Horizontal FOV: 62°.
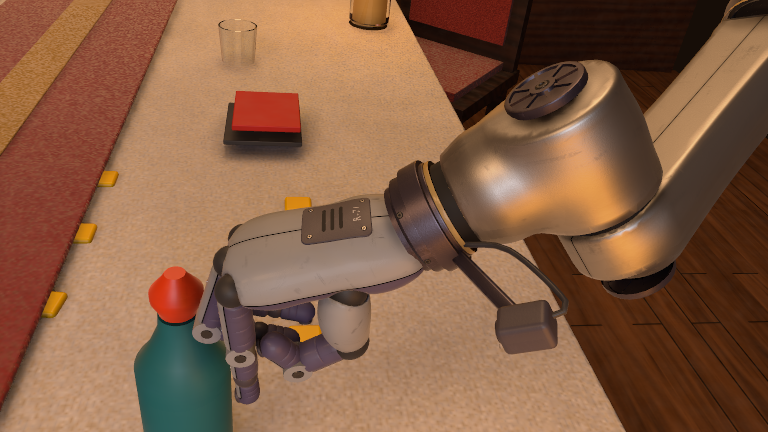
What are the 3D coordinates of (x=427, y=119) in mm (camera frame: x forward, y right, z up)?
(1181, 80, 177)

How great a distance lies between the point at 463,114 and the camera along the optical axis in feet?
6.500

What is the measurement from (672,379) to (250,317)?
170.9 centimetres

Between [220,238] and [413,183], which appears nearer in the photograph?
[413,183]

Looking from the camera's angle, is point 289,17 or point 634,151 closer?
point 634,151

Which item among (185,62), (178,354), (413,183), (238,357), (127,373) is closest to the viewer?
(413,183)

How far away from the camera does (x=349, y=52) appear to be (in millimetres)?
1432

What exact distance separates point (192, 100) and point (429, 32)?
1426mm

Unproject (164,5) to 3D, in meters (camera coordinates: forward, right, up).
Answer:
(1.530, -0.523, 0.501)

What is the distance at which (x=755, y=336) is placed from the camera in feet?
6.467

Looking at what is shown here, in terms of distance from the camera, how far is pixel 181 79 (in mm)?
1213

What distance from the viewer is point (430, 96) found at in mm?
1273

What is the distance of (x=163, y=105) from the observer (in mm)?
1114

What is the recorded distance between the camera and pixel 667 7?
12.277ft

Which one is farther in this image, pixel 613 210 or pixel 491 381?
pixel 491 381

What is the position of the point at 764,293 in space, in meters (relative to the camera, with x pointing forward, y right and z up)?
(2.161, 1.280, -0.261)

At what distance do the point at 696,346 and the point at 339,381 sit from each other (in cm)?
160.7

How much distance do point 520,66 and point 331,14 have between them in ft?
7.735

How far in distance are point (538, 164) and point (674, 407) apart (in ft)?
5.352

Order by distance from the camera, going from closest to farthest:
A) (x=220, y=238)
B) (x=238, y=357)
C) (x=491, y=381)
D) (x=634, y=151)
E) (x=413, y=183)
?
1. (x=634, y=151)
2. (x=413, y=183)
3. (x=238, y=357)
4. (x=491, y=381)
5. (x=220, y=238)

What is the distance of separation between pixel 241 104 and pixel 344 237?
29.08 inches

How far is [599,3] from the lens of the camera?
367.1 centimetres

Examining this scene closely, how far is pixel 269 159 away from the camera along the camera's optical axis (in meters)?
0.997
